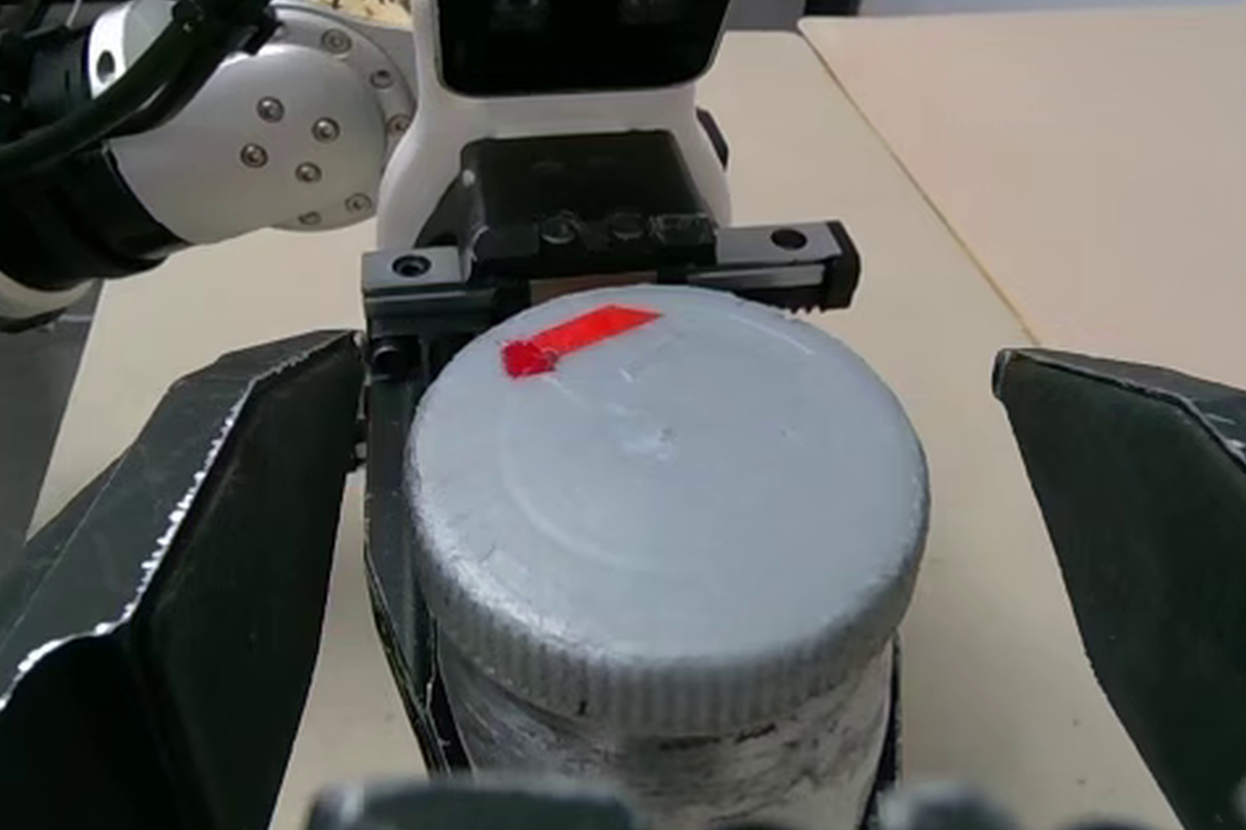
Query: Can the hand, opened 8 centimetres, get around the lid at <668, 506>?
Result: Yes
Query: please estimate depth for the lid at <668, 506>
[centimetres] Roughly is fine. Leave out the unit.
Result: 8
